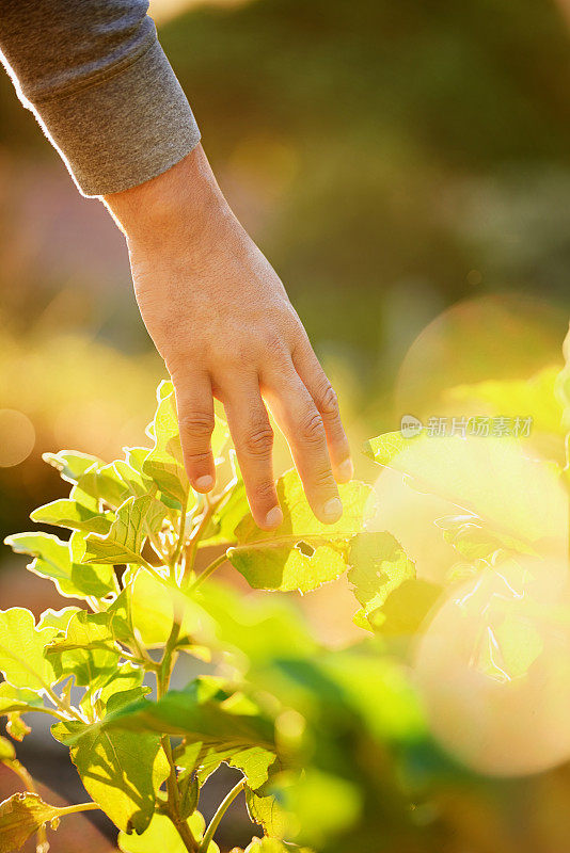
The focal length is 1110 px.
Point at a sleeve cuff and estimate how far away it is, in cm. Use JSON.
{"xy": [121, 126], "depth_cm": 68.1}
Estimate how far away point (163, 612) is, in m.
0.63
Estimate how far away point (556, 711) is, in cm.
42.0
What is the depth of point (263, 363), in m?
0.68
